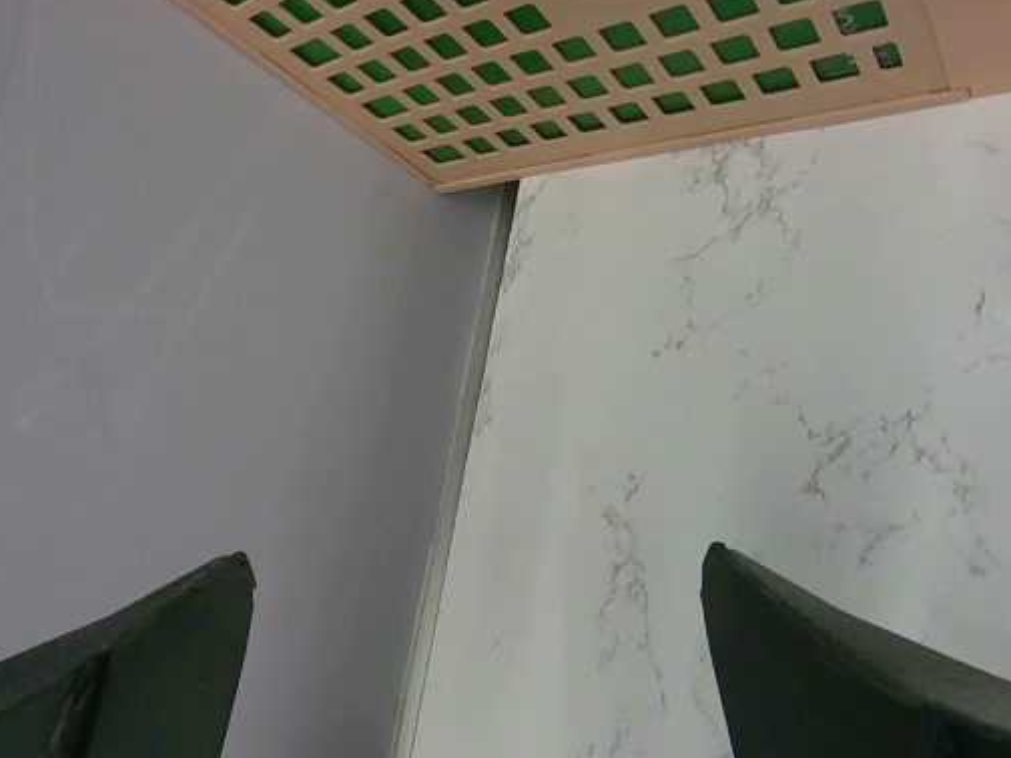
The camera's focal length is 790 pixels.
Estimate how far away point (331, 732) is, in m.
0.391
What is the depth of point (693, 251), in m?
0.321
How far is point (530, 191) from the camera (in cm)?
38.7
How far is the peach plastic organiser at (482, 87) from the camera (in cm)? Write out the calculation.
Actual span ≈ 26.8 cm
Edges: (299, 89), (967, 89)
Span in pixels = 967 − 299 = 668 px
Depth = focal length × actual span / span in pixels = 790 × 26.8 / 668 = 31.7 cm
